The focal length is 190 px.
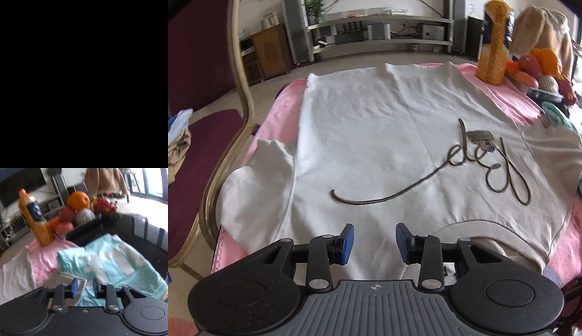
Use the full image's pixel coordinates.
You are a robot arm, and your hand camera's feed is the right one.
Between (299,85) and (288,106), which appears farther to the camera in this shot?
(299,85)

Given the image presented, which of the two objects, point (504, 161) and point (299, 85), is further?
point (299, 85)

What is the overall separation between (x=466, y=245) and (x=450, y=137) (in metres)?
0.206

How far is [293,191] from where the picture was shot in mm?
204

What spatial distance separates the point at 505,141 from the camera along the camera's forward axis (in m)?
0.245

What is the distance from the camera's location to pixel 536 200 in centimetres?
18.0

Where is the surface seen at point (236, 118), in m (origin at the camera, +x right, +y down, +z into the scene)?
(-0.312, -0.144, 0.332)

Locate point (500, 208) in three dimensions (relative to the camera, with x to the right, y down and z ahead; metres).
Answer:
(0.137, 0.028, 0.181)

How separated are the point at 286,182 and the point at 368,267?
138 millimetres

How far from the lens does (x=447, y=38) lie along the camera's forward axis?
64.23 inches

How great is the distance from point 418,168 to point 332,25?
2.195 m

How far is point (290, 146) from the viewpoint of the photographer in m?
0.264

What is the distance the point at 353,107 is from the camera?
0.327 metres

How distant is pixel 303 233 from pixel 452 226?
0.146 metres

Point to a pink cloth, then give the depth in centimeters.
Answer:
(282, 103), 38.0 centimeters

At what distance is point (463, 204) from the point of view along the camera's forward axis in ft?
0.617

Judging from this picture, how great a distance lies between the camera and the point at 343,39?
1665mm

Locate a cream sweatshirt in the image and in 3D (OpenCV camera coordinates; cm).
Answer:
[380,145], at (0.5, -5.1, 25.2)

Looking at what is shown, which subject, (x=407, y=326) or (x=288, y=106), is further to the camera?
(x=288, y=106)
